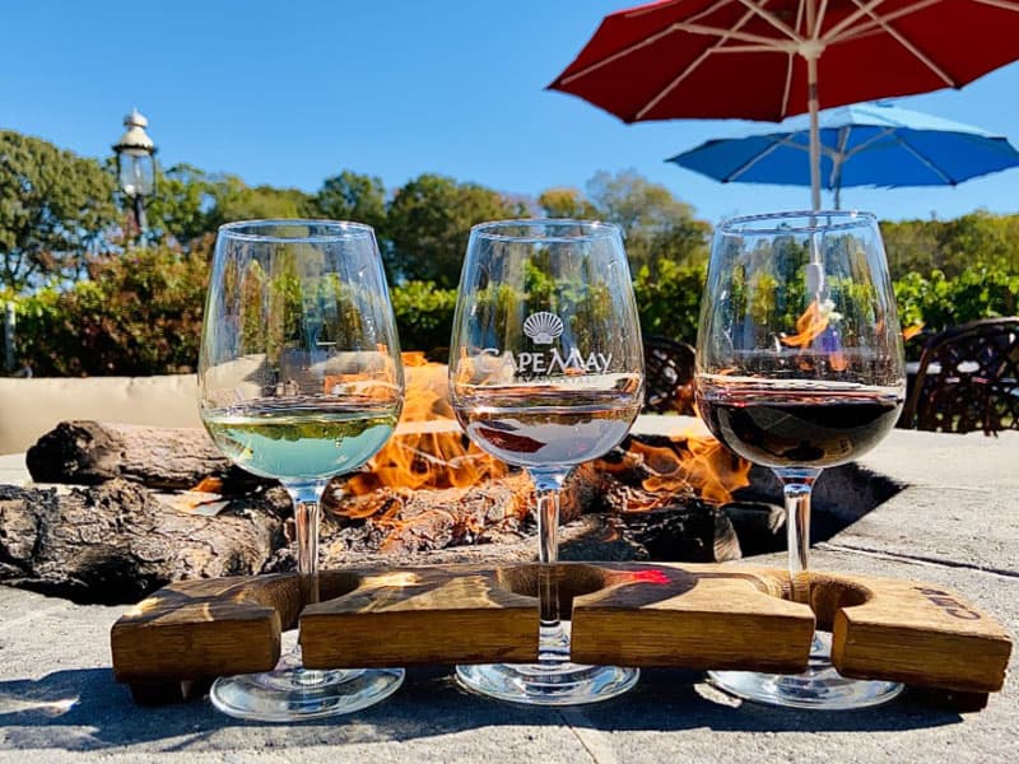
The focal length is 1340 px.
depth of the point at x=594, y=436 17.8 inches
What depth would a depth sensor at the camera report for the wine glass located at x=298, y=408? 17.6 inches
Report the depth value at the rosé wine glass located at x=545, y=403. 17.7 inches
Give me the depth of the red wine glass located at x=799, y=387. 17.8 inches
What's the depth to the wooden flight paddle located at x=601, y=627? 16.4 inches
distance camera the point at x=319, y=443 17.5 inches
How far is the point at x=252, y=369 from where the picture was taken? 17.7 inches
